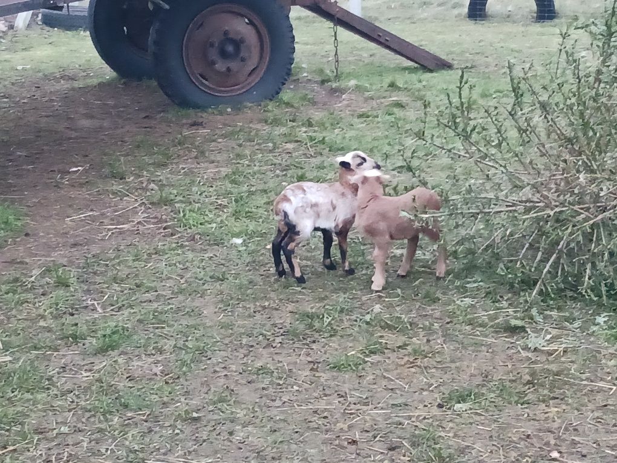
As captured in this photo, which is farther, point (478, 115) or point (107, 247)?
point (478, 115)

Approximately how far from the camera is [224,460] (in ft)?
8.41

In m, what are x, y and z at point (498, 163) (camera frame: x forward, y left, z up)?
(3.69, -0.86, 0.30)

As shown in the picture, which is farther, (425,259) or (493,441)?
(425,259)

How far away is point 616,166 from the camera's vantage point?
11.6ft

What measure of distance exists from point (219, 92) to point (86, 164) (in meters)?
1.73

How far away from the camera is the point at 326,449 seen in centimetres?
260

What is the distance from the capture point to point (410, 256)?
3850mm

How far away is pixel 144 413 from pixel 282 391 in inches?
19.3

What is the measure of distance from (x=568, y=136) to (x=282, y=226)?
1.35m

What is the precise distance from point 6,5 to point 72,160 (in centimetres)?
120

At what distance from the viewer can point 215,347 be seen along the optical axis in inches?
129

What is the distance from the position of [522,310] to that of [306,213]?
1027 millimetres

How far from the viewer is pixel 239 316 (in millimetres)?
3553

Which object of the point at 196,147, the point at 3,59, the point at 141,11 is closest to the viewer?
the point at 196,147

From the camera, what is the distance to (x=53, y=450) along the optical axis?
2.65 m

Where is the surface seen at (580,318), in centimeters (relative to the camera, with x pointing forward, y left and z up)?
(340, -113, -36)

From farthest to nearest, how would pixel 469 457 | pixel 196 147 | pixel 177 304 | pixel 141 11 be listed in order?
pixel 141 11
pixel 196 147
pixel 177 304
pixel 469 457

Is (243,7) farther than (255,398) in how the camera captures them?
Yes

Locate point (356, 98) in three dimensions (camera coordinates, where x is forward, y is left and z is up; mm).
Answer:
(7609, -447, 1230)

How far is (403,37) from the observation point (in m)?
11.6

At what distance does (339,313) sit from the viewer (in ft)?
11.6

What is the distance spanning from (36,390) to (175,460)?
743mm
